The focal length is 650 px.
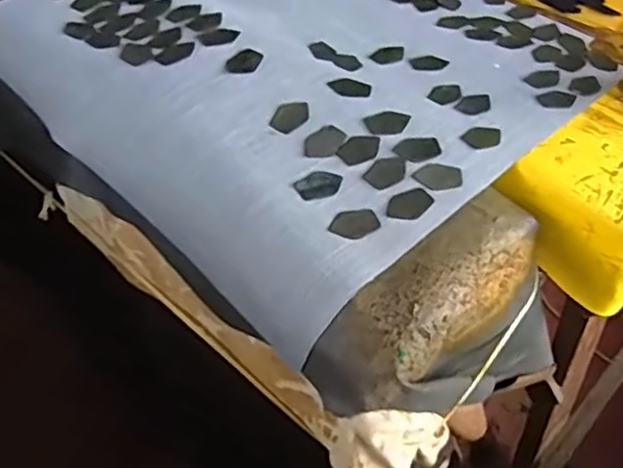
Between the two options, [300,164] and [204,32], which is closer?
[300,164]

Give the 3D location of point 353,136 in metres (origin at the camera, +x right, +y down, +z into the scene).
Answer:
(0.052, -0.120, 0.796)

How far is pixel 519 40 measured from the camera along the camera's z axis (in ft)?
3.21

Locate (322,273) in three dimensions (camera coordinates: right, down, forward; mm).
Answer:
(12, 39, 683)

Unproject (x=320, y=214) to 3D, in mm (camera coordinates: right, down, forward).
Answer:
(11, -22, 726)

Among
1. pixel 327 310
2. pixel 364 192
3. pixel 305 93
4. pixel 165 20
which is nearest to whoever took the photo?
pixel 327 310

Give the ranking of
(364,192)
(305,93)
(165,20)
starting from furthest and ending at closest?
1. (165,20)
2. (305,93)
3. (364,192)

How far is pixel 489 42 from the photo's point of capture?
0.98 metres

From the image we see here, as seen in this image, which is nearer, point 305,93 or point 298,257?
point 298,257

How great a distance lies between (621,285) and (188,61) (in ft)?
2.00

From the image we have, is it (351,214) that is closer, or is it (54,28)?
(351,214)

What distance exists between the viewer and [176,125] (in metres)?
0.81

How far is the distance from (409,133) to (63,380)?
2.336 feet

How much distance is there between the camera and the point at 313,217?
28.45 inches

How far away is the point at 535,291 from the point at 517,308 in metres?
0.04

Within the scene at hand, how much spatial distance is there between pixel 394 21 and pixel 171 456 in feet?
2.56

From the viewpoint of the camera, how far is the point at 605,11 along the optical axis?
1048mm

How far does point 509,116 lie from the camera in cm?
83.2

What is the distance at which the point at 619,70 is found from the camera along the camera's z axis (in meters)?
0.92

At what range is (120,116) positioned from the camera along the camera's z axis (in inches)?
33.29

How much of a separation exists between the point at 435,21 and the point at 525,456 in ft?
2.55

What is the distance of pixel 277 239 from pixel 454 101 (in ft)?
1.08

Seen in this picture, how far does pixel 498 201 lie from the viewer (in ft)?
2.45
